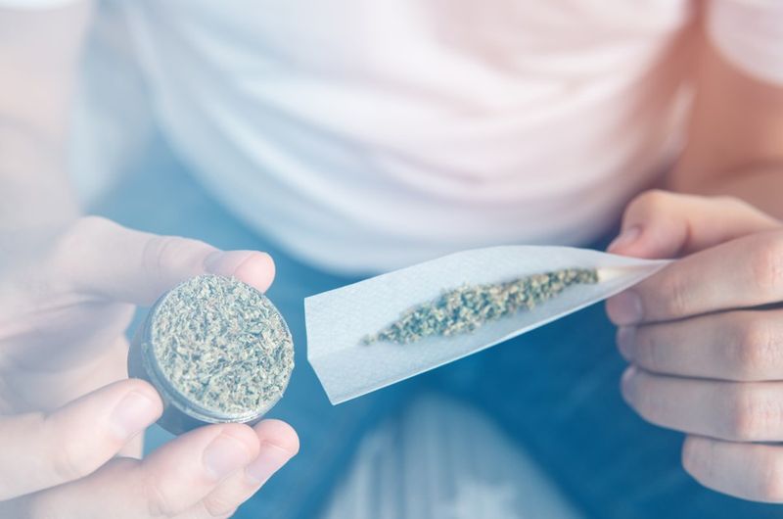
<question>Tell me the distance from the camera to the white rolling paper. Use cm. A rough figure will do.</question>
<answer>33 cm</answer>
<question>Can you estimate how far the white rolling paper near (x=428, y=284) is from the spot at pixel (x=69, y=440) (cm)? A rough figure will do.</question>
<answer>11 cm</answer>
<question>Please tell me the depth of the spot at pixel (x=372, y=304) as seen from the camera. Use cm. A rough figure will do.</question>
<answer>32 cm</answer>
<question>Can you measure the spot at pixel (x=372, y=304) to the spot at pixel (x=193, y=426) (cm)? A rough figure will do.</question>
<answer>6 cm</answer>
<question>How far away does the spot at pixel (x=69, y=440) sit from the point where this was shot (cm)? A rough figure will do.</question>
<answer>28 cm</answer>
